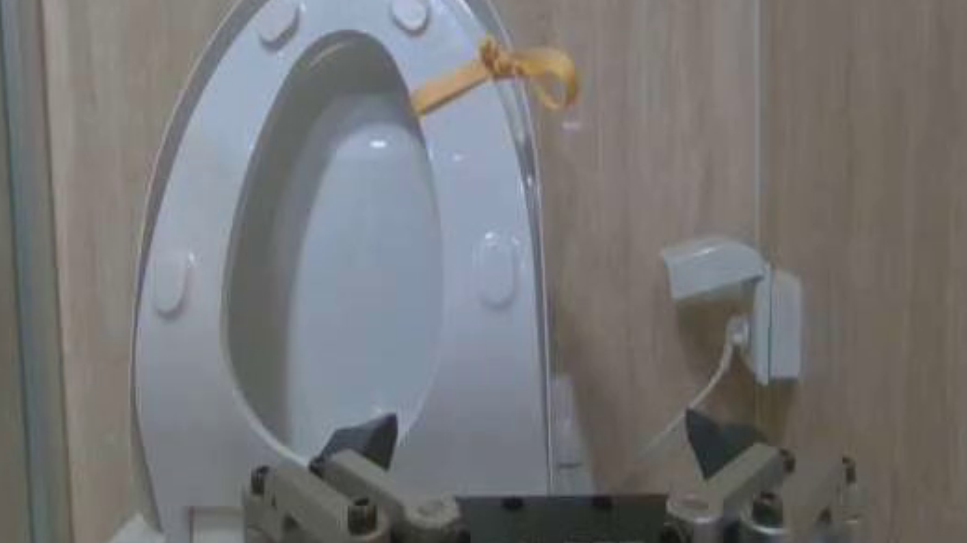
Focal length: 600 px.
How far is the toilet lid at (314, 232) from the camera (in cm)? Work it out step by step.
Actual size ≈ 34.1 cm
Opposite edges: (144, 243), (537, 219)
Apparent size = √((537 − 144)² + (243 − 219)²) = 394 px
Depth = focal length × actual size / apparent size = 600 × 34.1 / 394 = 51.9 cm
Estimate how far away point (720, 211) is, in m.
0.79
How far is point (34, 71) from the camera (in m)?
0.86
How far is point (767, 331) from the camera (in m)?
0.68
